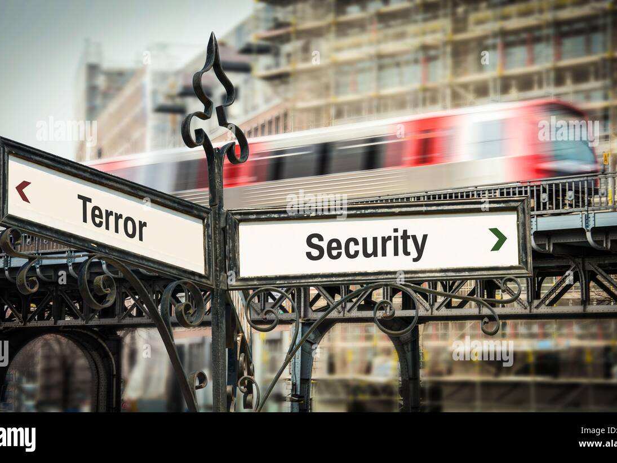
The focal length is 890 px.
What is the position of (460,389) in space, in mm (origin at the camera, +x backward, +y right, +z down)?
(-60283, 10261, 10719)

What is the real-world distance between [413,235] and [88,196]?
4.52 feet

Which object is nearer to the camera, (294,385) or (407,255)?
(407,255)

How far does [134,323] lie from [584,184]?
15466 mm

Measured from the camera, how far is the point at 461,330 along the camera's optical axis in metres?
56.4

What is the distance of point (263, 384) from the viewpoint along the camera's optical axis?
177 feet

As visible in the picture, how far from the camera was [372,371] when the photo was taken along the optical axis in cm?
6199

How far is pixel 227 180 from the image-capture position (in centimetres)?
2954

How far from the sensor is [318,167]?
27311mm

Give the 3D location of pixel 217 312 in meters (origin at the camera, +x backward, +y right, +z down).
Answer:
(-3.87, -0.39, 0.35)

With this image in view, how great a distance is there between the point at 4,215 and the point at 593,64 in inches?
2328

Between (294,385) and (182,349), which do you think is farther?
(182,349)

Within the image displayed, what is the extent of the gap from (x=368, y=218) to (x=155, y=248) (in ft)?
3.06

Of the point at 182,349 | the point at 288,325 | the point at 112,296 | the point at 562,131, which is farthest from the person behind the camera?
the point at 182,349

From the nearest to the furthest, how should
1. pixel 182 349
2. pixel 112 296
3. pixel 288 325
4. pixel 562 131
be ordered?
pixel 112 296
pixel 562 131
pixel 288 325
pixel 182 349

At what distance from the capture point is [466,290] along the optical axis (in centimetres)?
3660

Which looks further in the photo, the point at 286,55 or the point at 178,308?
the point at 286,55

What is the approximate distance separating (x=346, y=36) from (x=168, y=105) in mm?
18923

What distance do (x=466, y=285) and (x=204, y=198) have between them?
12.3 meters

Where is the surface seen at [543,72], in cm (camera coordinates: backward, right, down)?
(-5942, 1569, -1061)

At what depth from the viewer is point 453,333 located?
58.3 metres

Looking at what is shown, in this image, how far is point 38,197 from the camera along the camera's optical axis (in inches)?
130

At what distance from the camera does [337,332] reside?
2536 inches
